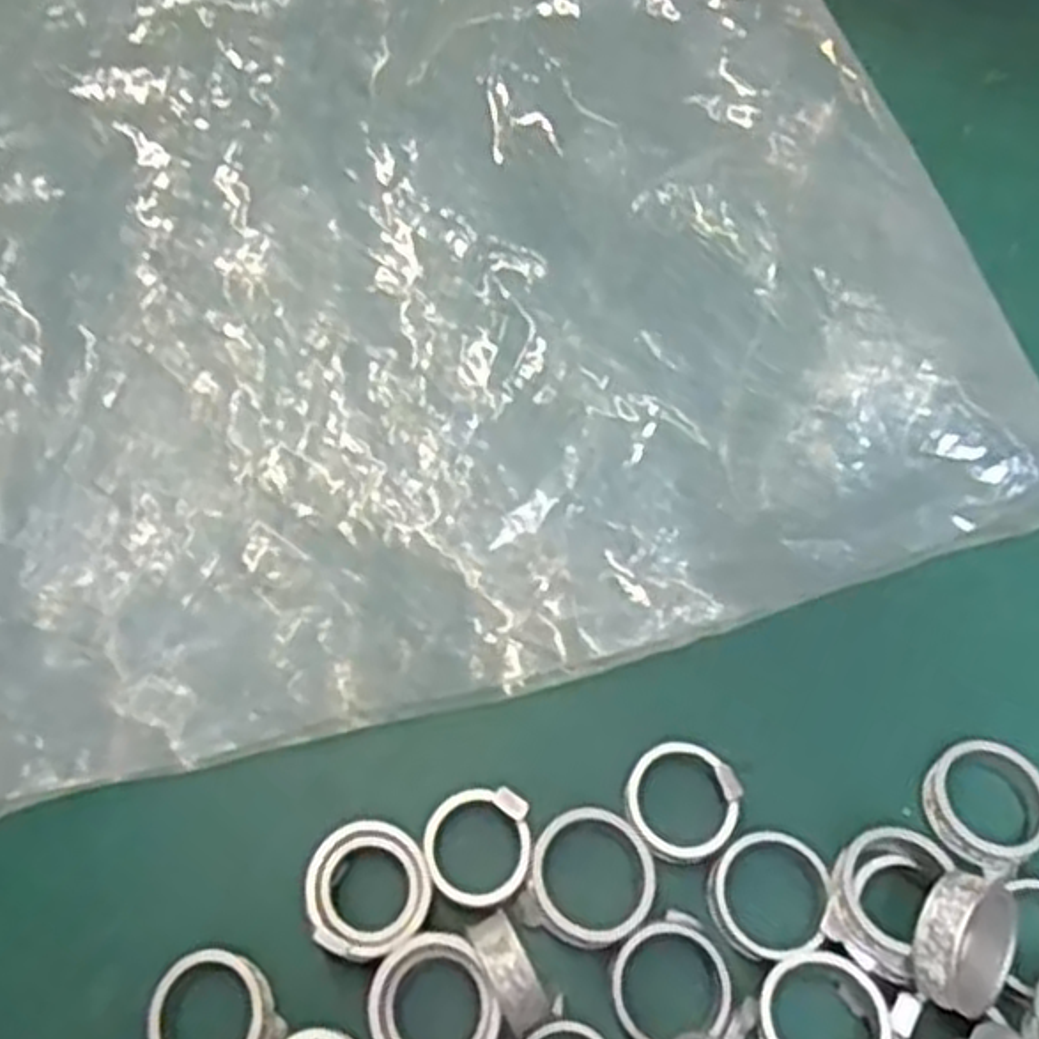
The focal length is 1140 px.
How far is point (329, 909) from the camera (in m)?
0.247
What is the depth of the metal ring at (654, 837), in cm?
26.2
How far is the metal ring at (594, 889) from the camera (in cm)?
25.5
